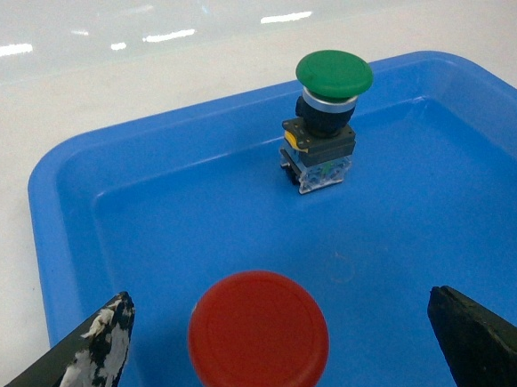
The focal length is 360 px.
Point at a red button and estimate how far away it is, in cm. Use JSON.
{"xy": [259, 339], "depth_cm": 9.4}
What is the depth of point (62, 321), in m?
0.14
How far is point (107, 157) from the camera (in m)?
0.21
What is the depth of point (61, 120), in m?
0.27
